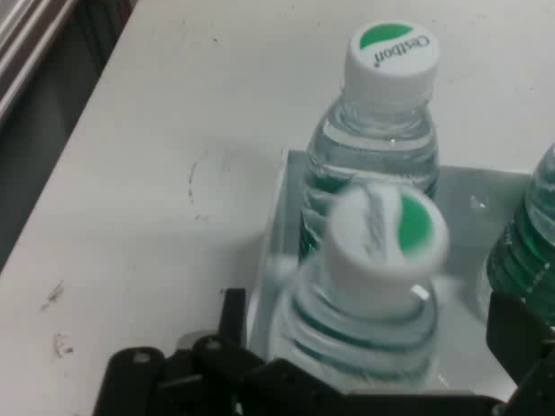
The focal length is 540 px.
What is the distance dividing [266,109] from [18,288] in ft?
0.746

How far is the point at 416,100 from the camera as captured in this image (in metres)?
0.196

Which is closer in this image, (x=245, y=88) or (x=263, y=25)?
(x=245, y=88)

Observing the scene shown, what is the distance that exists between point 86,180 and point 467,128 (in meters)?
0.294

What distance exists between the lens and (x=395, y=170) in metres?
0.223

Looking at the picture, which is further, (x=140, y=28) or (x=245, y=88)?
(x=140, y=28)

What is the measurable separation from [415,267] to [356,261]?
0.019m

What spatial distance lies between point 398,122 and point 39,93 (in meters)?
0.655

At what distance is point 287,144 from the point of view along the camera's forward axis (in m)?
0.424

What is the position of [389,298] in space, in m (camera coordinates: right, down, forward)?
(0.039, 0.031, 0.191)

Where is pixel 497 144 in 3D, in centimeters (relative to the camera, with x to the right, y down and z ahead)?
(16.8, -4.8, 42.1)

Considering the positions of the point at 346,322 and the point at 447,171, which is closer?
the point at 346,322

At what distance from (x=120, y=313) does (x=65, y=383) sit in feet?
0.161

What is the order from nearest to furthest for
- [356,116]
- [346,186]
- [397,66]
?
[397,66], [356,116], [346,186]

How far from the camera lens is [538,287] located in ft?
0.901

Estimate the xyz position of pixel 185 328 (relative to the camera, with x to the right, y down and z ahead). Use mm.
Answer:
(-56, 73, 331)

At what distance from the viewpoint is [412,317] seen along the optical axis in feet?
0.670

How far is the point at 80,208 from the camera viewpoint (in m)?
0.388

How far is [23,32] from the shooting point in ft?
2.033

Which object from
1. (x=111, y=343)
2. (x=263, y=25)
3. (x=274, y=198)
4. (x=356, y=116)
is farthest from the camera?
(x=263, y=25)

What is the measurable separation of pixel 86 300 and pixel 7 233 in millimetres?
421

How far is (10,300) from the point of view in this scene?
13.53 inches

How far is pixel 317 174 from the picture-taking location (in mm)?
236
